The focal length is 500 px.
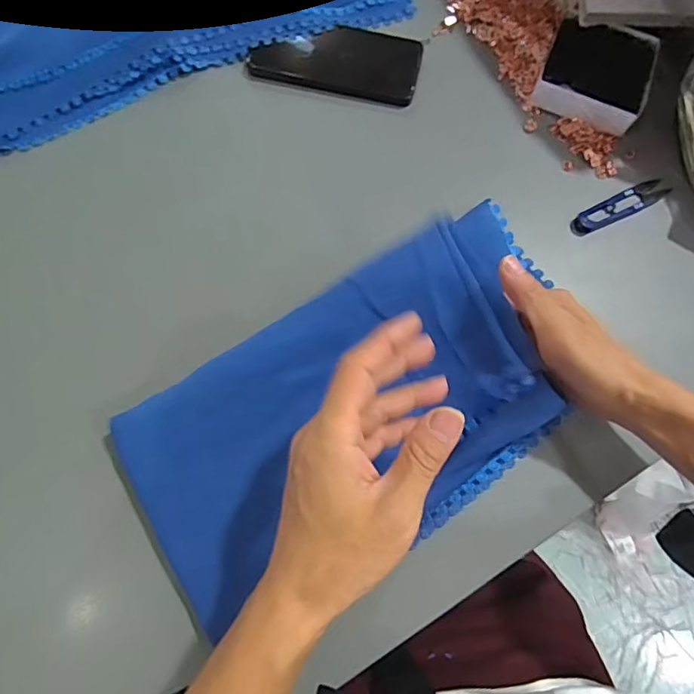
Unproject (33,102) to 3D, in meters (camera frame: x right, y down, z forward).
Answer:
(-0.287, -0.224, 0.454)

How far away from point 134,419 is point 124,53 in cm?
35.2

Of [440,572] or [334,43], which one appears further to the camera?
[334,43]

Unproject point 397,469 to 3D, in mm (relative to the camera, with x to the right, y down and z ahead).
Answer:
(26, 62, 250)

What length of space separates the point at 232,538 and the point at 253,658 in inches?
4.76

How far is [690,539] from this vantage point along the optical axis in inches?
12.90

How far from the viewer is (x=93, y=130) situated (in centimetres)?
47.5

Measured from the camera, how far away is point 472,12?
1.711ft

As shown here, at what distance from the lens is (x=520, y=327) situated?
355 millimetres

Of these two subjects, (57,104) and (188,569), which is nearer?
(188,569)

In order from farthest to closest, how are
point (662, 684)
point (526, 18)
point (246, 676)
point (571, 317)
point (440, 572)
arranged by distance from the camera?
point (662, 684)
point (526, 18)
point (440, 572)
point (571, 317)
point (246, 676)

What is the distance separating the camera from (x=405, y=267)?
0.361 metres

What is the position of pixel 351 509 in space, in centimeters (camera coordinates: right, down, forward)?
(0.2, 7.8, 23.7)

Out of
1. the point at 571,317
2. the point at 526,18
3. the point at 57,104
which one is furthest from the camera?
the point at 526,18

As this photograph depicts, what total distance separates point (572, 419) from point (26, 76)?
1.856 ft

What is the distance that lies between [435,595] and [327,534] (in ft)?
0.543

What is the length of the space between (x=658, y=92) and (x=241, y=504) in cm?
52.9

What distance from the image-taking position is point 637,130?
1.538 ft

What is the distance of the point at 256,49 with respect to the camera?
1.608 feet

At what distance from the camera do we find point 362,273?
36.5cm

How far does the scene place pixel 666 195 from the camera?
467 mm

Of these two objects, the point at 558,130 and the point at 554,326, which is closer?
the point at 554,326

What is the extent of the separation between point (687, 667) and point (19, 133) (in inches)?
52.51
